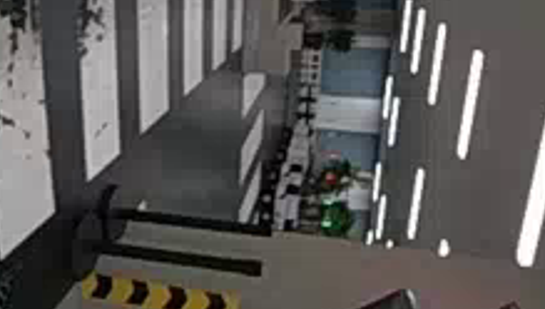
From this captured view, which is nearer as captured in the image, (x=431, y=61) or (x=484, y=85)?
(x=484, y=85)

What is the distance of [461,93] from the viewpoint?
680.1 cm

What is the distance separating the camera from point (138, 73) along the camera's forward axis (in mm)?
3114

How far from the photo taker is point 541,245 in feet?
13.308

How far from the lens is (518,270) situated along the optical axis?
3043 mm

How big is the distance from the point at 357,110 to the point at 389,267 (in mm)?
11870

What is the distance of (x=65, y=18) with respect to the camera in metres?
2.182

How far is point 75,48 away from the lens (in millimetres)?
2311

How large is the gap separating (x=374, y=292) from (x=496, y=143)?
3.133m

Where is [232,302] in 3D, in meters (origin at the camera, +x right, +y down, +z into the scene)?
(-0.193, 0.692, 2.555)

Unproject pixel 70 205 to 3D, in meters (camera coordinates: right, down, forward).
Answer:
(-0.936, 0.238, 2.430)

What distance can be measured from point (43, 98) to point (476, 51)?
5353mm

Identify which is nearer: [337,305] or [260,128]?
[337,305]

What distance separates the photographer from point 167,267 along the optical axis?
108.50 inches

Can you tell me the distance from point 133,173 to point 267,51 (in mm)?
3925

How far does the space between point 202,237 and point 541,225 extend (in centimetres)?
246.0

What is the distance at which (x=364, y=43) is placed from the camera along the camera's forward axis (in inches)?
555.63

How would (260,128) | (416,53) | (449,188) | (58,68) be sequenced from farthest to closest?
1. (416,53)
2. (260,128)
3. (449,188)
4. (58,68)

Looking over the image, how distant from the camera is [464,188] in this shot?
631.7 centimetres

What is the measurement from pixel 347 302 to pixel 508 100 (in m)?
3.200

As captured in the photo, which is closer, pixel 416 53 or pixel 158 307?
pixel 158 307

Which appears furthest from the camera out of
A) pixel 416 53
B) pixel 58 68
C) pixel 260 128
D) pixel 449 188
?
pixel 416 53

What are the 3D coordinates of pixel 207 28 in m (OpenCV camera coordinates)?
(-0.571, -1.100, 4.641)
